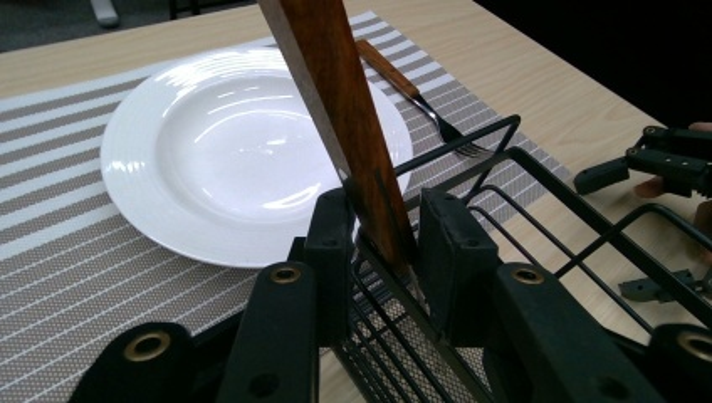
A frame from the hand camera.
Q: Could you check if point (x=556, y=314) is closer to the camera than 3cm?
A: No.
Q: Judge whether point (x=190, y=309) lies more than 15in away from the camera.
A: No.
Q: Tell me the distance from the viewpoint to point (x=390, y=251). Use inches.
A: 3.6in.
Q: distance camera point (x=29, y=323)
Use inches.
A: 7.9in.
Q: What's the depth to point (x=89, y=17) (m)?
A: 1.392m.
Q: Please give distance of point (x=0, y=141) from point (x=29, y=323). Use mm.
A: 153mm.
